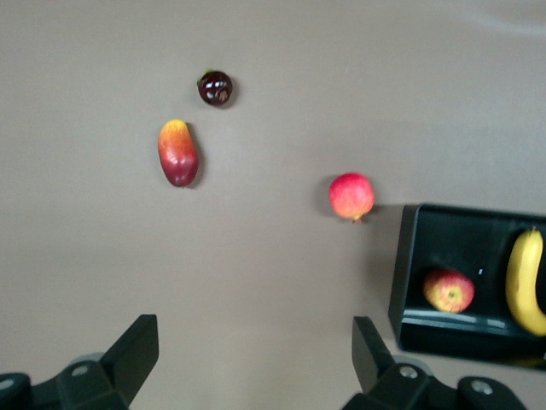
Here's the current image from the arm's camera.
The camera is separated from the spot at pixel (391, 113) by 0.588 m.
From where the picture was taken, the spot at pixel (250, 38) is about 0.599 m away.
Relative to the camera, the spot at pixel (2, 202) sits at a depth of 0.680 m.
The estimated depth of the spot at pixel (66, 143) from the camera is 0.654 m.
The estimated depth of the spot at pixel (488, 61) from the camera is 0.564 m.
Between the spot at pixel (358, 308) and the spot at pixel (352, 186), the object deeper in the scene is the spot at pixel (358, 308).
